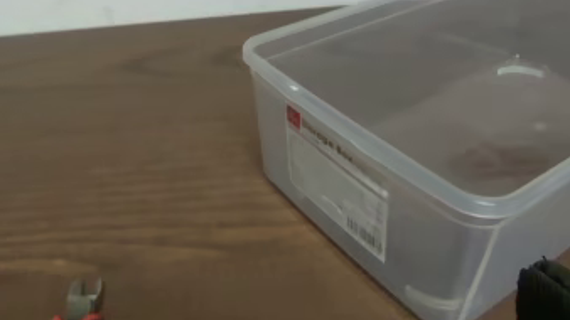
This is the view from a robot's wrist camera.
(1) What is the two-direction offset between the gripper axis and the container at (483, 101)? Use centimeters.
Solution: Move the gripper 18.9 centimeters to the right and 13.2 centimeters down.
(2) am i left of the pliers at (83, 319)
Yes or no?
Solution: no
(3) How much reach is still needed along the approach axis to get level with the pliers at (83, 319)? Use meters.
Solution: Close to 0.126 meters.
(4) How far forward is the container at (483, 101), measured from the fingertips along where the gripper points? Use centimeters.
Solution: Estimated 33.1 centimeters.
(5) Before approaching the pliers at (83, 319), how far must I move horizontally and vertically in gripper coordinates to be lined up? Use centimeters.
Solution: Aligning the claw with the pliers at (83, 319) in gripper coordinates takes 8.5 centimeters to the left and 15.1 centimeters down.
